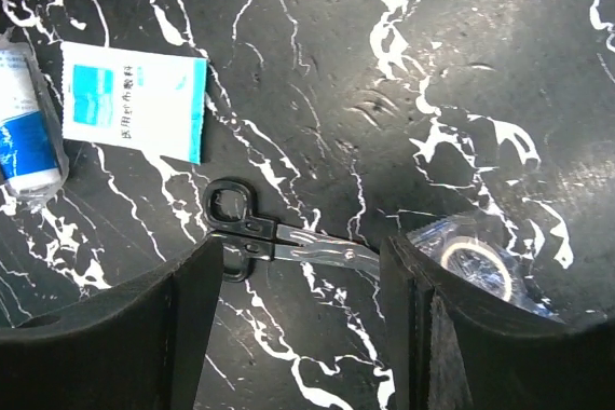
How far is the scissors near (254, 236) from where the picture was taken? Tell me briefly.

The camera is 0.244 m from the scissors near (254, 236).

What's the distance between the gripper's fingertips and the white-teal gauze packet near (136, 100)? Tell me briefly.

I'd put it at 0.160 m.

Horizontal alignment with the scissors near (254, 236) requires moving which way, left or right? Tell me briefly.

Left, that's it.

